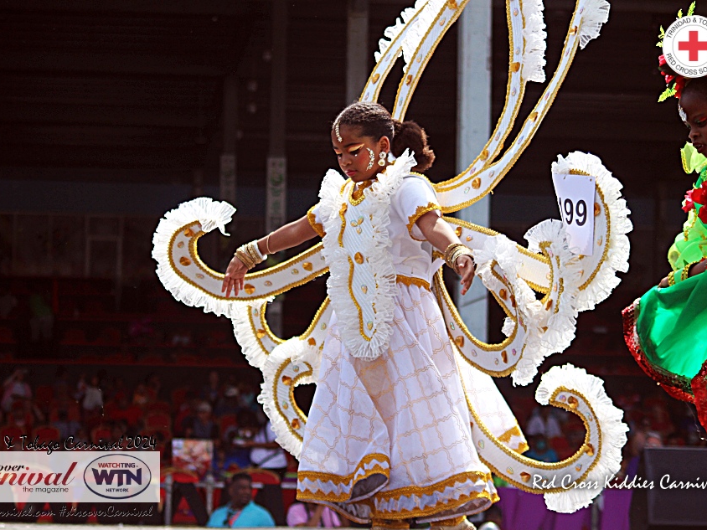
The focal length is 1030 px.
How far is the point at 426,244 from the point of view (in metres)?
3.62

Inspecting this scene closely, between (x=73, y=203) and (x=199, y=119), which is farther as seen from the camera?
(x=73, y=203)

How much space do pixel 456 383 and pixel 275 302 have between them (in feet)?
26.1

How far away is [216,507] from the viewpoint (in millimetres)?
7224

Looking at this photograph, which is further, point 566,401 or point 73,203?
point 73,203

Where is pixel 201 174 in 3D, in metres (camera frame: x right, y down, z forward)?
(-2.76, -1.64, 18.73)

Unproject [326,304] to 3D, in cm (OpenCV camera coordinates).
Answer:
(-10, 15, 388)

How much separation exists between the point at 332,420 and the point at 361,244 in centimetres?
60

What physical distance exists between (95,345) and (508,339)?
1166 cm

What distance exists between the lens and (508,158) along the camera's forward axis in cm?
387

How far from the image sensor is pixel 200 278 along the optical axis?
13.0ft

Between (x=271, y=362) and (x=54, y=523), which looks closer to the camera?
(x=271, y=362)

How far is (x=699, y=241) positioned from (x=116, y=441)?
6.06 metres

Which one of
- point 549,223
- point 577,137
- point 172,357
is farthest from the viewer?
point 577,137

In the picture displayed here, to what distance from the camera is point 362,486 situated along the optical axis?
3319 mm

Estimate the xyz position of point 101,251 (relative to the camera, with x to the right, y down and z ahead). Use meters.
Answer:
(-4.74, -0.25, 19.40)

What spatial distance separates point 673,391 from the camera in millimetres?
3250

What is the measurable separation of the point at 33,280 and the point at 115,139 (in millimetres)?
2817

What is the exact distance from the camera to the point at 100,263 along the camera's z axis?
19429 millimetres

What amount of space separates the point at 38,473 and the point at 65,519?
944 millimetres

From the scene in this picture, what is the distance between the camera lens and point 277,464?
9.44 meters

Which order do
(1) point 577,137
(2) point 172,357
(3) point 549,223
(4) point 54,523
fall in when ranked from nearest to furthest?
1. (3) point 549,223
2. (4) point 54,523
3. (2) point 172,357
4. (1) point 577,137

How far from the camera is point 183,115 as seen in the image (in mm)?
16133
